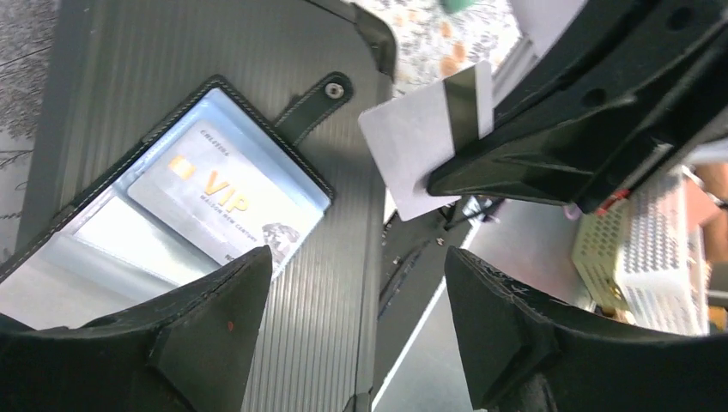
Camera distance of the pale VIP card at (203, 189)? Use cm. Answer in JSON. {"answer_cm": 19.3}
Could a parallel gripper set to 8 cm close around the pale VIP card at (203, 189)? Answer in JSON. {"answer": true}
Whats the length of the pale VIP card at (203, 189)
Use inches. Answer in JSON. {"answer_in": 3.4}
